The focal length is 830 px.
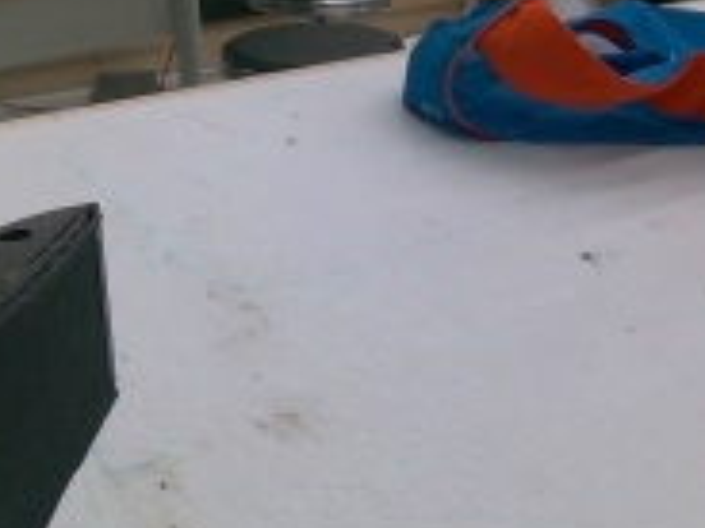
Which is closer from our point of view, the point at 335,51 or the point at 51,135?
the point at 51,135

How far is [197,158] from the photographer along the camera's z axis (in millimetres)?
359

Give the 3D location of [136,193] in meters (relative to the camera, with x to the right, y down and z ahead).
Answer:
(-0.086, -0.028, 0.329)

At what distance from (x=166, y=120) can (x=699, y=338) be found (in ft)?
0.882

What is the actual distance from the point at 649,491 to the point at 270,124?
0.264m

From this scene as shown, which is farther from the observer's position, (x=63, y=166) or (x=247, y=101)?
(x=247, y=101)

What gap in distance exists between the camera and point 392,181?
1.114 feet

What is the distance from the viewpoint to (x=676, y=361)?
23.0cm

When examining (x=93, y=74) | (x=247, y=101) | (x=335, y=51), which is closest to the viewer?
(x=247, y=101)

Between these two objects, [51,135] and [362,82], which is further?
[362,82]

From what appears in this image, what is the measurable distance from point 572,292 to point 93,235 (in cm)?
19.1

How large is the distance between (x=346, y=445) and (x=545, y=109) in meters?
0.209

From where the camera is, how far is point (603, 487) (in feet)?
0.615

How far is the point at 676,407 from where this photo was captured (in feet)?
0.696

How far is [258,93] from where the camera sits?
442 millimetres

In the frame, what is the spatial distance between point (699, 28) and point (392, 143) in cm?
21.5

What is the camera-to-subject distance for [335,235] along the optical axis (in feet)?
0.969

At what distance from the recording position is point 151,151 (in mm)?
368

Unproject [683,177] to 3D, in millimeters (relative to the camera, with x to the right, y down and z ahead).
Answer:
(136, -36, 342)

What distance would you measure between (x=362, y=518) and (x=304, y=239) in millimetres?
131

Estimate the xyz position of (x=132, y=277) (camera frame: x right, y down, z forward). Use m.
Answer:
(-0.072, 0.004, 0.270)

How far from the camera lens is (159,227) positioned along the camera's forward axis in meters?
0.302

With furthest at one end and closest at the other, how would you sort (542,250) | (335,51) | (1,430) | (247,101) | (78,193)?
(335,51)
(247,101)
(78,193)
(542,250)
(1,430)
